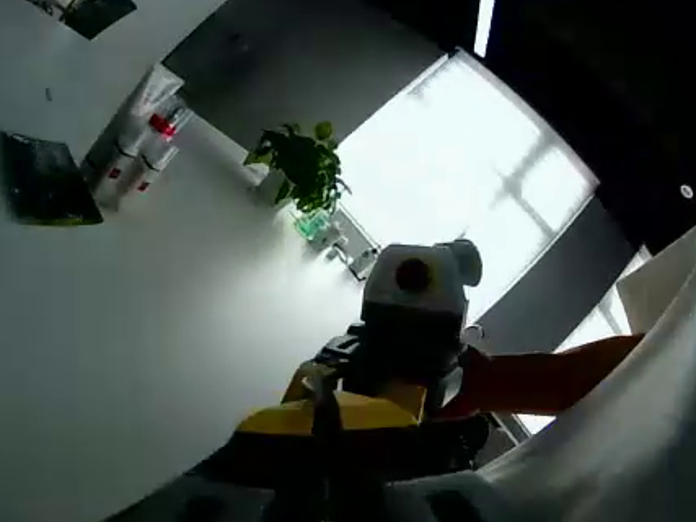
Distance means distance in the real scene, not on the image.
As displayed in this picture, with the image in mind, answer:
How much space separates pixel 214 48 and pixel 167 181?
3.11m

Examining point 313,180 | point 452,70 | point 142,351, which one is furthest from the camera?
point 452,70

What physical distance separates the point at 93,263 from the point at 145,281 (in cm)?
7.1

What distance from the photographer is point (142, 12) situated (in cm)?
178.3

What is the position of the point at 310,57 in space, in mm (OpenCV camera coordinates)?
(-311, -1823, 2702)

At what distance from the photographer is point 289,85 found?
271.4 cm

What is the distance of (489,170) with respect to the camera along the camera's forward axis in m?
2.51

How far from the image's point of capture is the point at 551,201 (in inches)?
94.75

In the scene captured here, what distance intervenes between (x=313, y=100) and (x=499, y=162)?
5.368 ft

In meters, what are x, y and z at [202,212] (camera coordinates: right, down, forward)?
(-0.287, -0.094, 0.635)

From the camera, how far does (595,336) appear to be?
89.00 inches

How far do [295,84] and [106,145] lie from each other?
2.78m

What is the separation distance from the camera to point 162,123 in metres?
0.36

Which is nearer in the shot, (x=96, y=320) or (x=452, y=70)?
(x=96, y=320)

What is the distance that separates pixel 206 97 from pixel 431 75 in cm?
208.5

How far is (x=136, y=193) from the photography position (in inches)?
14.74

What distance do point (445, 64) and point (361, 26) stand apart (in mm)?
869

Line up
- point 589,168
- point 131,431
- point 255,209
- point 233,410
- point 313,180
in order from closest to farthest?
point 131,431, point 233,410, point 255,209, point 313,180, point 589,168

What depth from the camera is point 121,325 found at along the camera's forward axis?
0.878ft

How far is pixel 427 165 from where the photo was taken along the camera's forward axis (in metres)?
2.60

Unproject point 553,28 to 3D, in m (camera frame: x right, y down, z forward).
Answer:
(1.625, -1.709, 1.820)

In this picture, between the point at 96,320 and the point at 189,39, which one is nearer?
the point at 96,320
